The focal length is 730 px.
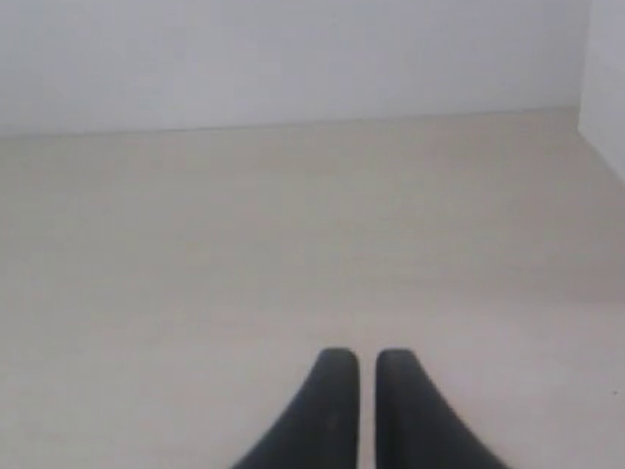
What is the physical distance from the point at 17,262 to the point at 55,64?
229 millimetres

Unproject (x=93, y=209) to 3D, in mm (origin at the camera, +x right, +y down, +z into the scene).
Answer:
(-168, -20, 585)

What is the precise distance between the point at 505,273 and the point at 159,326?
214 millimetres

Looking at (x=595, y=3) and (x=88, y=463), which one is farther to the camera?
(x=595, y=3)

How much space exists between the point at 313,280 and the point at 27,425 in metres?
0.179

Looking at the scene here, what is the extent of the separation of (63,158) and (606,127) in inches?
18.35

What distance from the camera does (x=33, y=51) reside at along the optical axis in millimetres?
672

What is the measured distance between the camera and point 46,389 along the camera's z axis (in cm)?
41.0

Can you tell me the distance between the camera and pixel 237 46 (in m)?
0.657

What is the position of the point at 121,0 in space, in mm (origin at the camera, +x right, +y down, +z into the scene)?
(-161, -198, 641)

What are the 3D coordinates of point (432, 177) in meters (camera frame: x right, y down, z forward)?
(0.095, -0.045, 0.575)

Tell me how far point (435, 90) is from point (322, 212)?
0.202m

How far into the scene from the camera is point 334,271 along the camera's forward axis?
1.560 ft

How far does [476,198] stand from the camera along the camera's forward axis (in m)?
0.539

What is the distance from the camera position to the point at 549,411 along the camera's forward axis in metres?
0.352

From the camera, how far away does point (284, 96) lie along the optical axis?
2.234 feet

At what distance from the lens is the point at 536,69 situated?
653 mm

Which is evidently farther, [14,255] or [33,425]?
[14,255]

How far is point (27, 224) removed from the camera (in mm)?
574

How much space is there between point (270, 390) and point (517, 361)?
132 millimetres

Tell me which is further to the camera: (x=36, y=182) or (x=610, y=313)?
(x=36, y=182)
